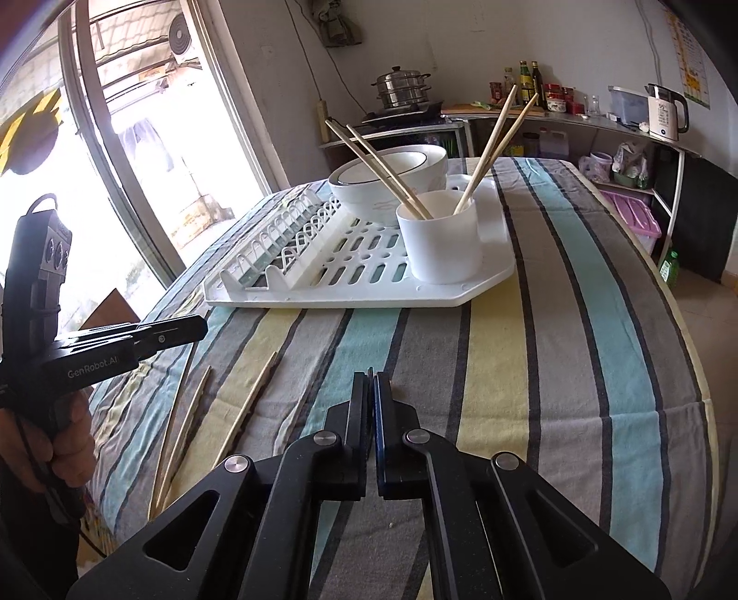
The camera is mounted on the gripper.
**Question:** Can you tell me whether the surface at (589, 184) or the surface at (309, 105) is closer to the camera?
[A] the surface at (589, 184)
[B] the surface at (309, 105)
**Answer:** A

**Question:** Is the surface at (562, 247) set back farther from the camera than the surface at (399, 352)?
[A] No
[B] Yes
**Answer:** B

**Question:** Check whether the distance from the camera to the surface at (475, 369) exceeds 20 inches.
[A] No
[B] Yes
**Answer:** A

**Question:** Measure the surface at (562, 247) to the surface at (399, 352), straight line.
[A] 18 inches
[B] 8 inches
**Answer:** B

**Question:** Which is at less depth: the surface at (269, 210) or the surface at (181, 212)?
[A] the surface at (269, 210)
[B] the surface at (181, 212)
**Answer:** A

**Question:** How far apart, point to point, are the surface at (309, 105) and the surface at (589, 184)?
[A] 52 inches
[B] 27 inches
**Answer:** A

